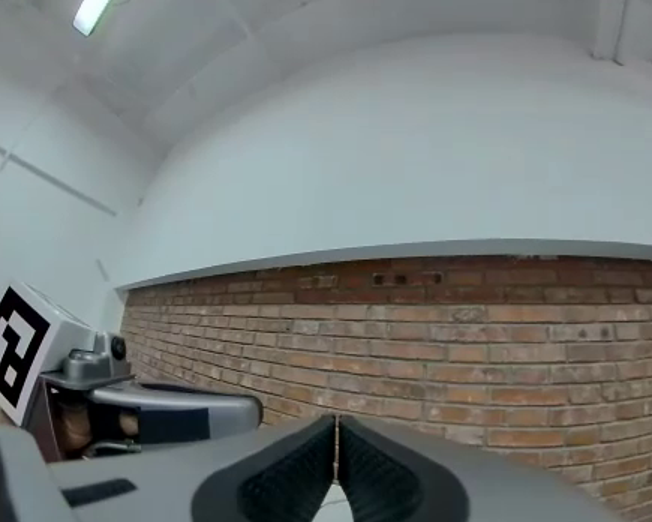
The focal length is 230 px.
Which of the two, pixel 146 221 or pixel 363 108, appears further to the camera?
pixel 146 221

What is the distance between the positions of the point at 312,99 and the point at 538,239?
1345 millimetres

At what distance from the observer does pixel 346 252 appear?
72.9 cm

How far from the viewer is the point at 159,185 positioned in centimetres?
198.5

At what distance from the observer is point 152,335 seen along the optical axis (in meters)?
1.300

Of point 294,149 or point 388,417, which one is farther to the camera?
point 294,149

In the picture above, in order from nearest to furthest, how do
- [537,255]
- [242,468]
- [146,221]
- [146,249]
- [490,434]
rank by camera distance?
[242,468] → [490,434] → [537,255] → [146,249] → [146,221]

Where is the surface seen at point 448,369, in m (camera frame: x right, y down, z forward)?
(0.352, 0.299, 0.539)

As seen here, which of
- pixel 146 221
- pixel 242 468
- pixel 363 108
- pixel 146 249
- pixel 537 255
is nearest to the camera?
pixel 242 468

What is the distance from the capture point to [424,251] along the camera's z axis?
643mm

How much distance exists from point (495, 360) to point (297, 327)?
66.8 cm

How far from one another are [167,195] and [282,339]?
66.91 inches

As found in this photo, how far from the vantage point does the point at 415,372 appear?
0.575m

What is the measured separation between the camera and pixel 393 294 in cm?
71.4

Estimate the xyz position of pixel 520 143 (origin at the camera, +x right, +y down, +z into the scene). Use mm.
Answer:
(645, -434, 601)

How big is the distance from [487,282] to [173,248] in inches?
61.82

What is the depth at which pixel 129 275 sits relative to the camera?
1.527m

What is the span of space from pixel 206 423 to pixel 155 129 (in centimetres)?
326.3

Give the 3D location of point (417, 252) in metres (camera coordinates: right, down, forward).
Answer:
(0.275, -0.031, 0.659)

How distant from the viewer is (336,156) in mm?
911

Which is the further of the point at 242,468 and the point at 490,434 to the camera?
the point at 490,434

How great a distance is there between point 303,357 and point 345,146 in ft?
2.798

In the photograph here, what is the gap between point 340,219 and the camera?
0.756 meters
